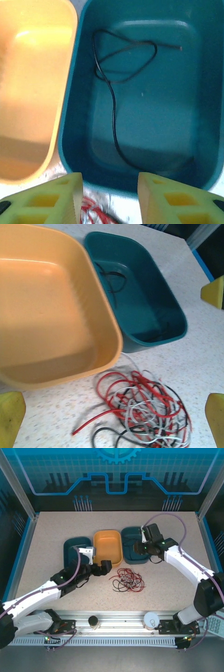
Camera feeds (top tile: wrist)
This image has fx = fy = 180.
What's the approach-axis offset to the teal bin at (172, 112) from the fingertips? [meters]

0.15 m

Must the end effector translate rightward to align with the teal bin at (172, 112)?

yes

